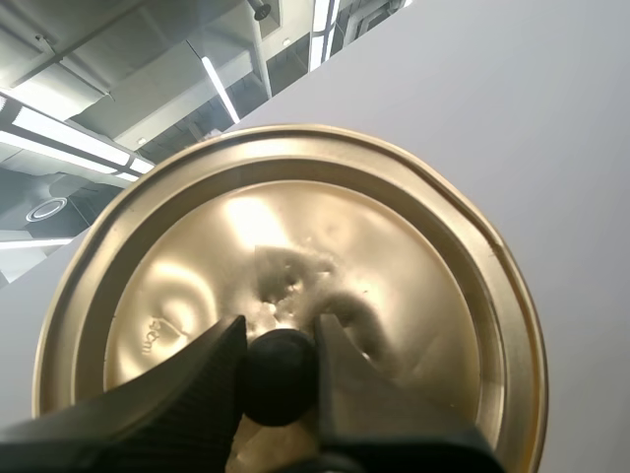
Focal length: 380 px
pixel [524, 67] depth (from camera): 39.2 cm.
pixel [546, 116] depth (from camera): 38.1 cm.
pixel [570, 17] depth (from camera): 39.8 cm.
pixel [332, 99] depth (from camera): 37.7 cm.
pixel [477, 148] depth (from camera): 37.5 cm.
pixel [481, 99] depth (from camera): 38.7 cm.
